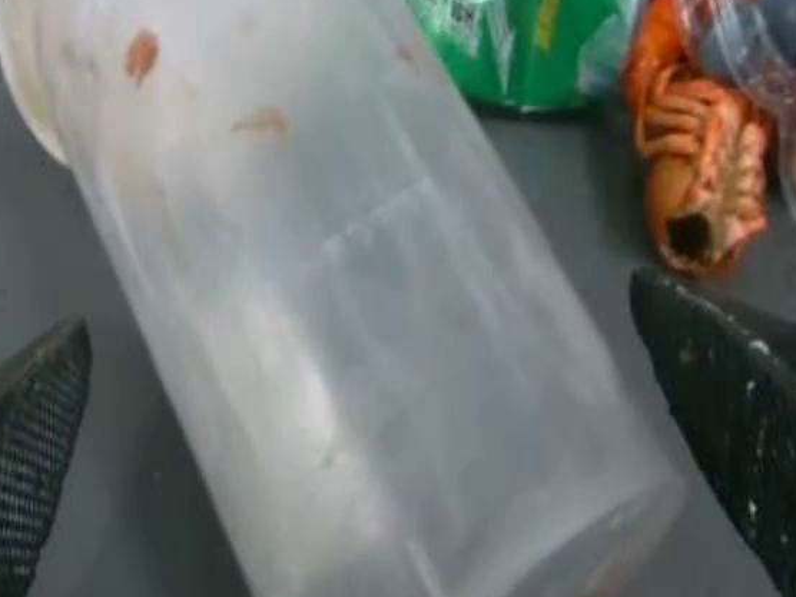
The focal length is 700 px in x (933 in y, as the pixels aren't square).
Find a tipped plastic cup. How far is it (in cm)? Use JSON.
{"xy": [299, 284], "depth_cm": 9.4}
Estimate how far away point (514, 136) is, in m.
0.232
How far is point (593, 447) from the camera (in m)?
0.084
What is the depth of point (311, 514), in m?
0.089
